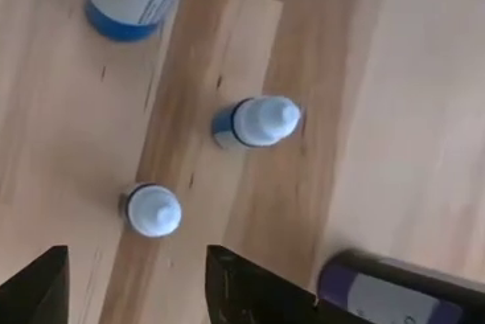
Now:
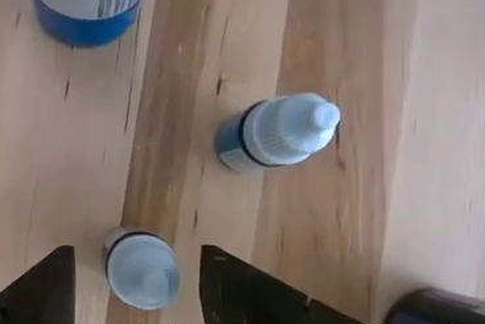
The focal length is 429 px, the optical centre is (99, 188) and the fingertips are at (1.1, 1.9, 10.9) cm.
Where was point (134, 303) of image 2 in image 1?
[144, 231]
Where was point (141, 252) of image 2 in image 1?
[155, 195]
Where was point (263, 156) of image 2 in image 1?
[246, 138]
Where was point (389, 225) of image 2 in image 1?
[333, 200]
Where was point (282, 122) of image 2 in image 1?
[262, 115]
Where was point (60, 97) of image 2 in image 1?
[97, 78]
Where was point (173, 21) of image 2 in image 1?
[189, 29]
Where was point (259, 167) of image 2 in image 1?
[242, 146]
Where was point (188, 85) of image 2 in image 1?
[195, 79]
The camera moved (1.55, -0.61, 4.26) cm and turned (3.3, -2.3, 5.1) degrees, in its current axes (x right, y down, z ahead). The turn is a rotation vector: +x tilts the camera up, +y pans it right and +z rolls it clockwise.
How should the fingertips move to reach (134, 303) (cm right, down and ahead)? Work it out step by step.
Match in image 1: (144, 231)
Lens distortion: small
Corrected for the turn = (144, 231) rotated by (-3.3, 2.3, -5.1) degrees = (167, 251)
Parallax in y = 251 − 303 = -52 px
Pixels from centre = 251 − 188 = 63 px
Depth = (focal length × move down − pixels from centre × move ahead) ÷ parallax = (429 × (-0.61) − 63 × 4.26) ÷ (-52) = (-261.69 − 268.38) ÷ (-52) = -530.07 ÷ (-52) = 10.2 cm
Right of the camera = (x − centre x) × depth ÷ focal length = (134 − 99) × 10.2 ÷ 429 = 0.8 cm
Down from the camera = (y − centre y) × depth ÷ focal length = (303 − 188) × 10.2 ÷ 429 = 2.7 cm
Offset = (right, down, depth) − fingertips = (0.8, 2.7, 10.2) − (1.1, 1.9, 10.9) = (-0.3, 0.8, -0.7) cm
If I closed now, would that point be between the fingertips? yes
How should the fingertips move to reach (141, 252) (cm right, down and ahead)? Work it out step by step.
Match in image 1: (155, 195)
Lens distortion: small
Corrected for the turn = (155, 195) rotated by (-3.3, 2.3, -5.1) degrees = (174, 214)
Parallax in y = 214 − 252 = -38 px
Pixels from centre = 214 − 188 = 26 px
Depth = (focal length × move down − pixels from centre × move ahead) ÷ parallax = (429 × (-0.61) − 26 × 4.26) ÷ (-38) = (-261.69 − 110.76) ÷ (-38) = -372.45 ÷ (-38) = 9.8 cm
Right of the camera = (x − centre x) × depth ÷ focal length = (141 − 99) × 9.8 ÷ 429 = 1.0 cm
Down from the camera = (y − centre y) × depth ÷ focal length = (252 − 188) × 9.8 ÷ 429 = 1.5 cm
Offset = (right, down, depth) − fingertips = (1.0, 1.5, 9.8) − (1.1, 1.9, 10.9) = (-0.1, -0.4, -1.1) cm
If I closed now, would that point be between the fingertips? yes
